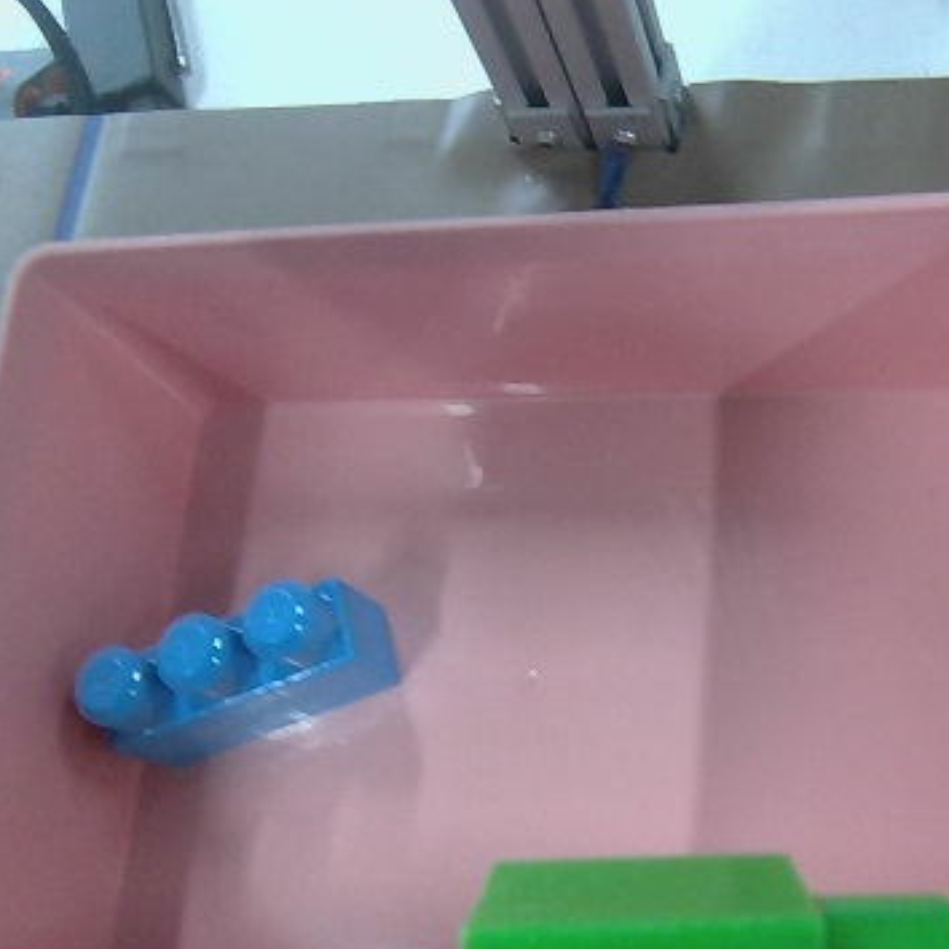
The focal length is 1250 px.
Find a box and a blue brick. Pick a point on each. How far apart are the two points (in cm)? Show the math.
Box: pixel (676, 478), depth: about 44.7 cm
Blue brick: pixel (231, 679), depth: about 41.2 cm
Gap across the image: about 16.4 cm
Depth gap = 44.7 - 41.2 = 3.5 cm
Distance = sqrt(gap across the image^2 + depth gap^2) = sqrt(16.4^2 + 3.5^2) = 16.8 cm
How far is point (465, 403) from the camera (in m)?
0.473
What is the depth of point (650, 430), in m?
0.454
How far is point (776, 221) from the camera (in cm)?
35.6
